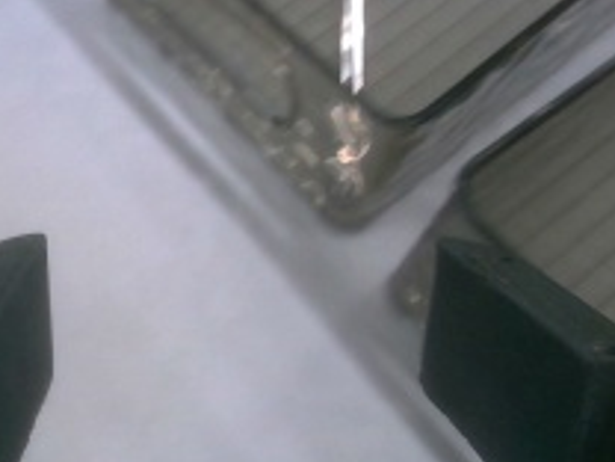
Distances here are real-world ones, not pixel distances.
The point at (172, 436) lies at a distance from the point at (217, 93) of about 12.3 centimeters.
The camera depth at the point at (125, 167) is 23.7 centimeters.
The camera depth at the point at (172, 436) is 20.4 centimeters.
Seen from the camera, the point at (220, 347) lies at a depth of 21.7 centimeters.
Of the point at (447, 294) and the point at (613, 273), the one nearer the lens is the point at (447, 294).
